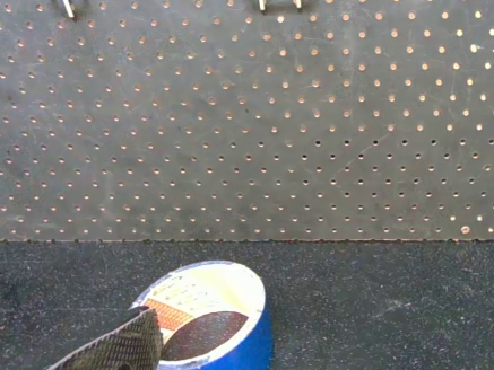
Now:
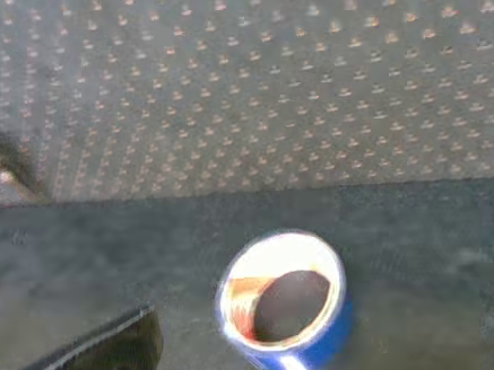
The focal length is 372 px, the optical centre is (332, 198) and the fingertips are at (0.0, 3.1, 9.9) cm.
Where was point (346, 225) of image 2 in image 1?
[277, 274]
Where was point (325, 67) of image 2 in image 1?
[273, 118]
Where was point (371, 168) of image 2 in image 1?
[307, 224]
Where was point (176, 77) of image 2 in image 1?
[137, 113]
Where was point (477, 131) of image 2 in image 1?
[404, 193]
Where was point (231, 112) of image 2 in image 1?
[182, 153]
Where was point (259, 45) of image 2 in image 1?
[219, 92]
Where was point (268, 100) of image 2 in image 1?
[219, 145]
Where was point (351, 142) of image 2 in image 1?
[290, 195]
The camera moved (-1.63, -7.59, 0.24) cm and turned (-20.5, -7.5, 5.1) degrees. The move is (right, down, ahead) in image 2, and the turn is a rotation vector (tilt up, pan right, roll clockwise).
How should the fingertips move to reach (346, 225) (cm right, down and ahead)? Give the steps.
Match in image 1: (277, 274)
Lens distortion: small
Without the rotation = (277, 274) rotated by (20.5, 7.5, -5.1) degrees = (328, 142)
Parallax in y = 142 − 225 = -83 px
Pixels from centre = 142 − 198 = -56 px
Depth = (focal length × move down − pixels from centre × move ahead) ÷ parallax = (372 × (-7.59) − (-56) × 0.24) ÷ (-83) = (-2823.48 − (-13.44)) ÷ (-83) = -2810.04 ÷ (-83) = 33.9 cm
Right of the camera = (x − centre x) × depth ÷ focal length = (346 − 332) × 33.9 ÷ 372 = 1.3 cm
Down from the camera = (y − centre y) × depth ÷ focal length = (225 − 198) × 33.9 ÷ 372 = 2.5 cm
From the fingertips = (right, down, depth) − fingertips = (1.3, 2.5, 33.9) − (0.0, 3.1, 9.9) = (1.3, -0.6, 24.0) cm
Between the fingers? no
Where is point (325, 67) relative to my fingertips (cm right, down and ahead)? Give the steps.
Match in image 1: (273, 118)
Lens distortion: small
Without the rotation = (273, 118) rotated by (20.5, 7.5, -5.1) degrees = (303, -33)
Parallax in y = -33 − 67 = -100 px
Pixels from centre = -33 − 198 = -231 px
Depth = (focal length × move down − pixels from centre × move ahead) ÷ parallax = (372 × (-7.59) − (-231) × 0.24) ÷ (-100) = (-2823.48 − (-55.44)) ÷ (-100) = -2768.04 ÷ (-100) = 27.7 cm
Right of the camera ≈ -0.6 cm
Down from the camera ≈ -9.9 cm
From the fingertips = (right, down, depth) − fingertips = (-0.6, -9.9, 27.7) − (0.0, 3.1, 9.9) = (-0.6, -13.0, 17.8) cm
Between the fingers? no
